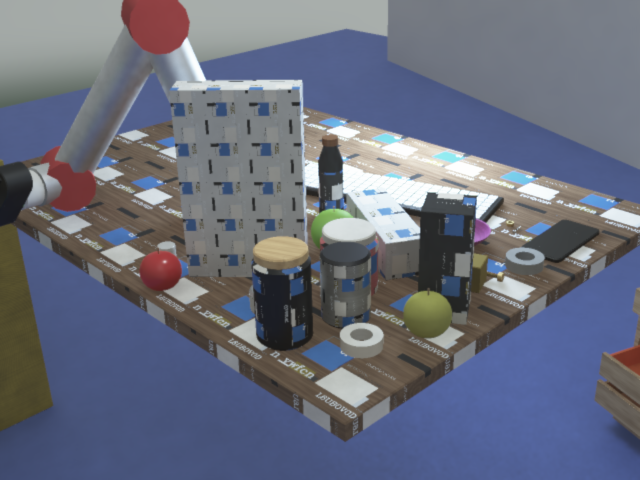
Measure the jar at (x=282, y=293) to the box at (x=238, y=169), straight line.
A: 0.80m B: 0.55m C: 0.25m D: 0.37m
C
quick check: the jar at (x=282, y=293) or pixel (x=73, y=302) closer to cam?
A: the jar at (x=282, y=293) B: pixel (x=73, y=302)
A
Please tell me the depth of the box at (x=238, y=169) as seen from the camera.
A: 0.28m B: 2.68m C: 0.60m D: 1.26m
D
